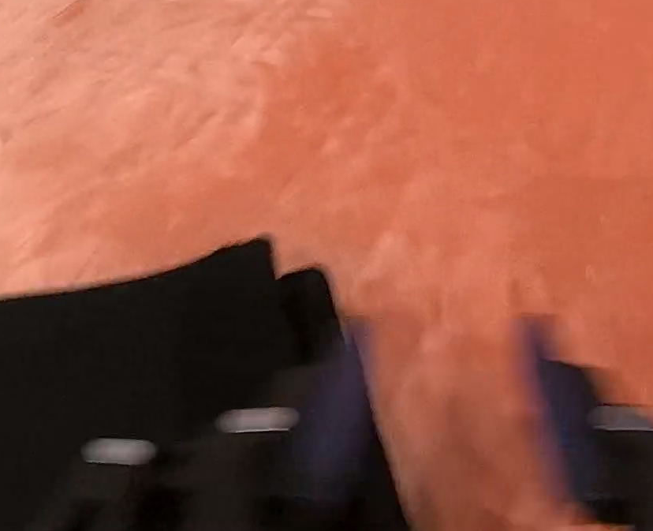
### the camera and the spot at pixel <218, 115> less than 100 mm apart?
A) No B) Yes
A

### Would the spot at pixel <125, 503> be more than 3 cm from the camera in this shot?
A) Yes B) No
A

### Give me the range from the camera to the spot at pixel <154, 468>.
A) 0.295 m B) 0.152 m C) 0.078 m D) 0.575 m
C

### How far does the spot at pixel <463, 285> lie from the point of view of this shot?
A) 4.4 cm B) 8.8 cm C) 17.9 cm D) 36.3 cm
C

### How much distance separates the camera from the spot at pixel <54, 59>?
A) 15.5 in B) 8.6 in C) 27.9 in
A

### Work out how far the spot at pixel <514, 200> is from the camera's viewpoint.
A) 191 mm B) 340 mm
A

